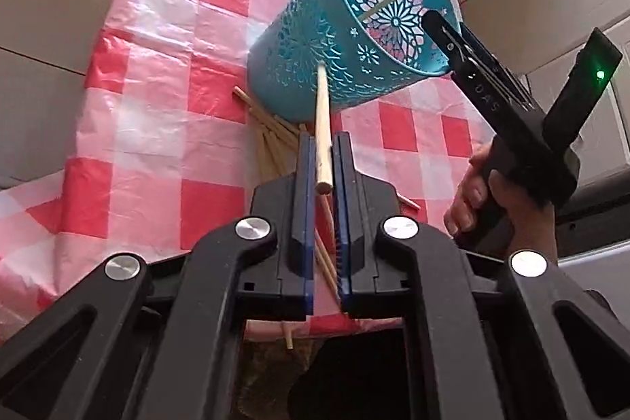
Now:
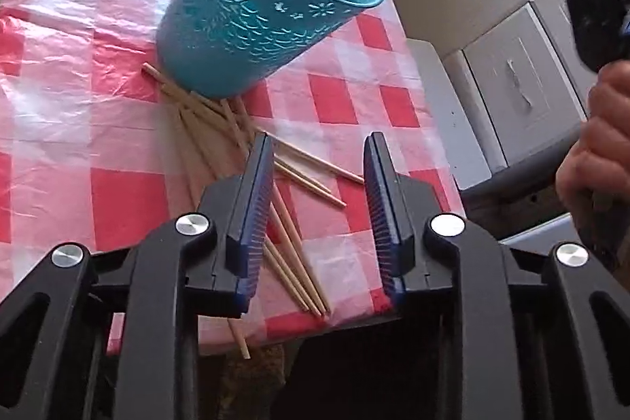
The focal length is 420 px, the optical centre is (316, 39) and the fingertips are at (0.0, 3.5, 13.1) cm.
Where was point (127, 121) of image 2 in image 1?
[217, 139]
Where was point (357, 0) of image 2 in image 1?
[429, 70]
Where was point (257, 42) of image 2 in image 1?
[341, 90]
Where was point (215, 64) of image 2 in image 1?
[301, 99]
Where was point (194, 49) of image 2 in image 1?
[283, 85]
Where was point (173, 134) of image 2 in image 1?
[256, 153]
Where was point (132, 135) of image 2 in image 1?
[220, 152]
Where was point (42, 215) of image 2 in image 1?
[138, 218]
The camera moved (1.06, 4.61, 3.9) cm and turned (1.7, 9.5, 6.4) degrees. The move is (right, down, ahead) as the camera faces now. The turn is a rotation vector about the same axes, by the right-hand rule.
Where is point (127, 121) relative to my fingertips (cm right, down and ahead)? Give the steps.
In image 1: (217, 139)
Lens distortion: significant, but it mostly cancels in the depth
Corrected for the turn = (217, 139) rotated by (-1.7, -9.5, -6.4) degrees = (152, 173)
Disparity in y = 173 - 121 = 52 px
Pixels from centre = 173 - 39 = 134 px
Depth = (focal length · move down - pixels from centre · move ahead) / disparity = (420 · 4.61 - 134 · 3.9) / 52 = (1936.2 - 522.6) / 52 = 1413.6 / 52 = 27.2 cm
Right of the camera ≈ -13.4 cm
Down from the camera ≈ 5.8 cm
From the fingertips = (right, down, depth) - fingertips = (-13.4, 5.8, 27.2) - (0.0, 3.5, 13.1) = (-13.4, 2.3, 14.1) cm
Between the fingers? no
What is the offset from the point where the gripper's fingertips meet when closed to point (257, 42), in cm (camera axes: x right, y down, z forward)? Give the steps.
In image 1: (341, 90)
Lens distortion: small
Corrected for the turn = (341, 90) rotated by (-1.7, -9.5, -6.4) degrees = (278, 104)
Disparity in y = 104 - 42 = 62 px
Pixels from centre = 104 - 39 = 65 px
Depth = (focal length · move down - pixels from centre · move ahead) / disparity = (420 · 4.61 - 65 · 3.9) / 62 = (1936.2 - 253.5) / 62 = 1682.7 / 62 = 27.1 cm
Right of the camera = (x - centre x) · depth / focal length = (257 - 316) · 27.1 / 420 = -3.8 cm
Down from the camera = (y - centre y) · depth / focal length = (42 - 39) · 27.1 / 420 = 0.2 cm
From the fingertips = (right, down, depth) - fingertips = (-3.8, 0.2, 27.1) - (0.0, 3.5, 13.1) = (-3.8, -3.3, 14.0) cm
Between the fingers? no
